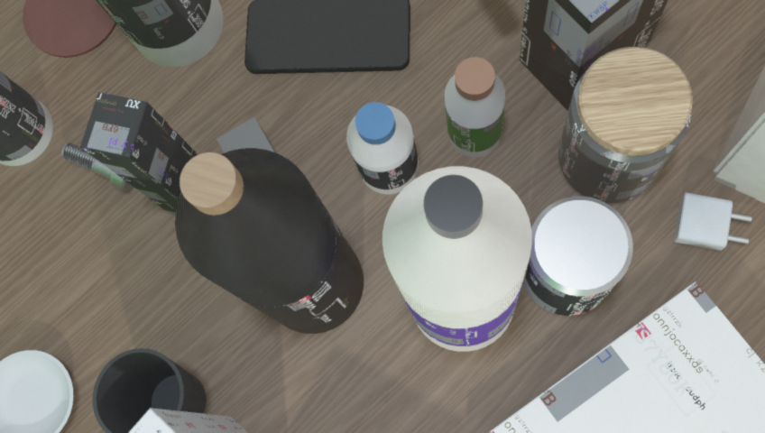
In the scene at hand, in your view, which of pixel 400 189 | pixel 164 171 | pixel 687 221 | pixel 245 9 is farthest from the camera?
pixel 245 9

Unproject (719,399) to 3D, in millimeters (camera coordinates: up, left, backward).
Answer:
(-139, -257, -678)

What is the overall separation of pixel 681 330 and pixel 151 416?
40.4cm

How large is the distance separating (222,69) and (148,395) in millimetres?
300

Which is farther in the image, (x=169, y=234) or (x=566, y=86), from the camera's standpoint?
(x=169, y=234)

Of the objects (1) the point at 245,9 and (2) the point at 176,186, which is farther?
(1) the point at 245,9

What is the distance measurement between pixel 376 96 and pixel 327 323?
21.5cm

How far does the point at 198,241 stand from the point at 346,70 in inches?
13.31

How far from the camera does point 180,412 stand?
2.013 feet

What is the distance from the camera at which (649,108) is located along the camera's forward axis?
63.0cm

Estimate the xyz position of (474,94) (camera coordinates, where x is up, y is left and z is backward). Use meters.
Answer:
(0.091, -0.068, -0.660)

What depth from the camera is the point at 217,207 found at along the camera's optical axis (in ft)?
1.527

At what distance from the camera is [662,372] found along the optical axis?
68.7 cm

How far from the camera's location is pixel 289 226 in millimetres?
516

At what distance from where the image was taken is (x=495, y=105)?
688 mm

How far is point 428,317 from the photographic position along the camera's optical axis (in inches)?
22.58

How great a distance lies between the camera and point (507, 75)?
2.603ft
